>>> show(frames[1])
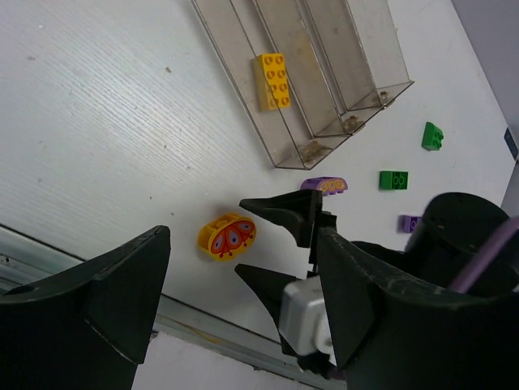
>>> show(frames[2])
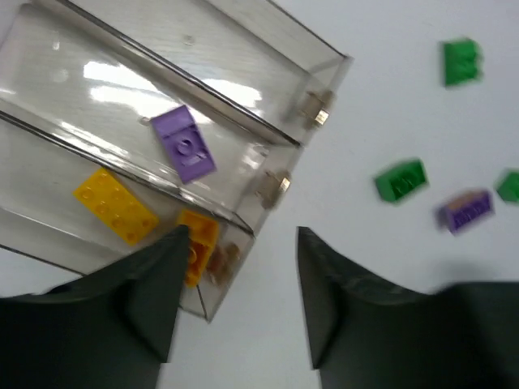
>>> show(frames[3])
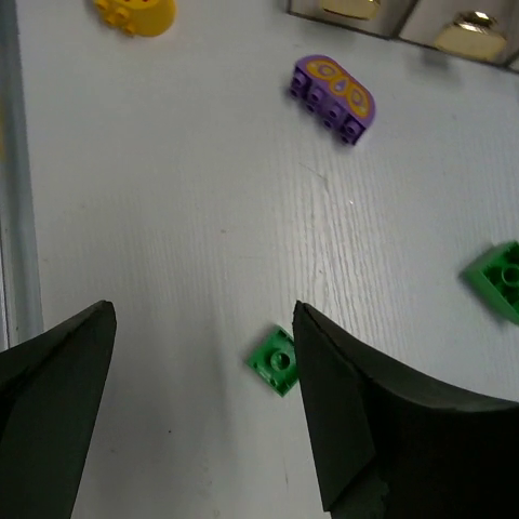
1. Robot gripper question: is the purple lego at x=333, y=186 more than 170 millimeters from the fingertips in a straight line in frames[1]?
Yes
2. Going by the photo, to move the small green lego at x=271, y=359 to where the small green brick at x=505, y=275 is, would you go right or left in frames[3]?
right
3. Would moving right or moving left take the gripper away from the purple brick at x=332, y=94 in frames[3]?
left
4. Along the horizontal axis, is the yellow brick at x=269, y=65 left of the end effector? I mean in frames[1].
No
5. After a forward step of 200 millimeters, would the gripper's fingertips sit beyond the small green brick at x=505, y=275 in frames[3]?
Yes
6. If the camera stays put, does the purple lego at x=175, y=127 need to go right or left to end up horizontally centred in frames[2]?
right
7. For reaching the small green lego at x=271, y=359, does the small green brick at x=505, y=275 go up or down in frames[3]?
down
